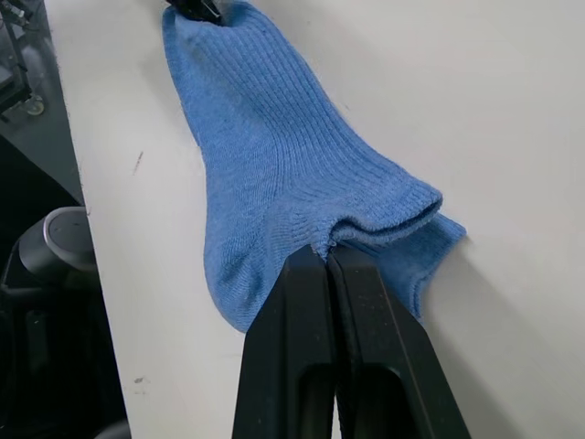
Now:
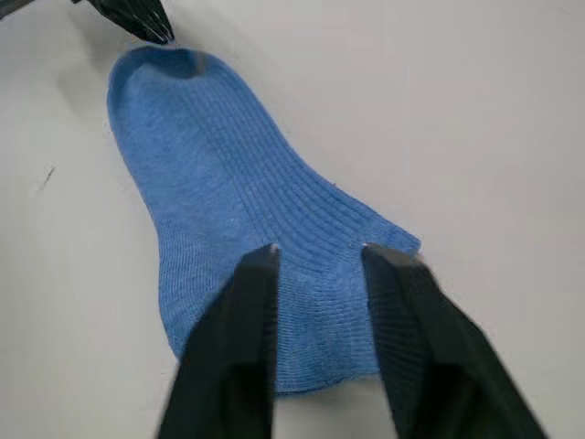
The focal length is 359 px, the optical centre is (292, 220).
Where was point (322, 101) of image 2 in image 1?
[377, 71]
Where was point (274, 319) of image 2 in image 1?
on the gripper
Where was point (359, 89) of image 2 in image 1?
[418, 53]
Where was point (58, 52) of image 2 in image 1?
[137, 39]
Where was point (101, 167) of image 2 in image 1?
[178, 151]
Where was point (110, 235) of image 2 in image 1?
[188, 214]
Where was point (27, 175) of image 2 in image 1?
[123, 160]
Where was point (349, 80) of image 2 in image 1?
[408, 43]
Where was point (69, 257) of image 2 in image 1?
[159, 232]
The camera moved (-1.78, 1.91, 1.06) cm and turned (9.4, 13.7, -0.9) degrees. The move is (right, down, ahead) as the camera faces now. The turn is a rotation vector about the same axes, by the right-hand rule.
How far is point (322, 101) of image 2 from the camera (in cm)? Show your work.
Same point in image 1: (377, 71)
Lens distortion: small
Corrected for the turn = (377, 71) rotated by (-9.4, -13.7, 0.9) degrees = (289, 140)
Shift in y = 140 − 101 = 39 px
Pixels from centre = 140 − 220 = -80 px
Depth = (focal length × move down − pixels from centre × move ahead) ÷ shift = (359 × 1.91 − (-80) × 1.06) ÷ 39 = (685.69 − (-84.8)) ÷ 39 = 770.49 ÷ 39 = 19.8 cm
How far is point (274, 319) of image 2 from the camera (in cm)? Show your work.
Same point in image 1: it moves with the camera, so can't triangulate
Depth ≈ 7.1 cm
